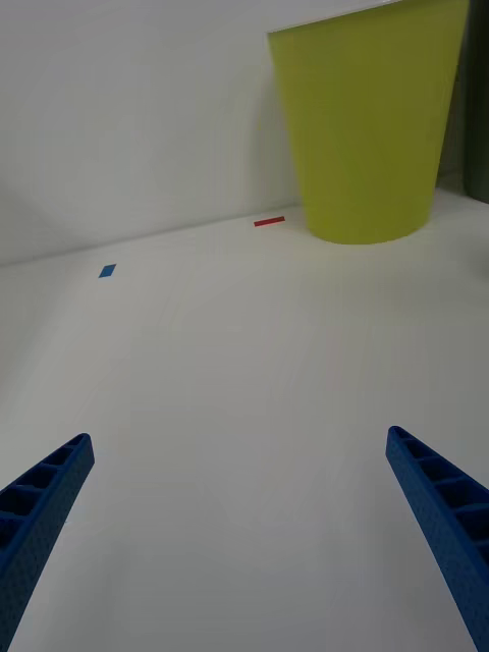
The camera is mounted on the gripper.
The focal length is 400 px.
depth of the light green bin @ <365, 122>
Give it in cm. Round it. 40 cm
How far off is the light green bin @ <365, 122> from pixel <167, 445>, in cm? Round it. 36 cm
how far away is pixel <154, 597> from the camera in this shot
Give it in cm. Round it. 21 cm
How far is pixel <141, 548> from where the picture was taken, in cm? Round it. 23 cm
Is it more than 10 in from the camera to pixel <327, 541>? no
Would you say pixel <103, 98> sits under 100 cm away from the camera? yes
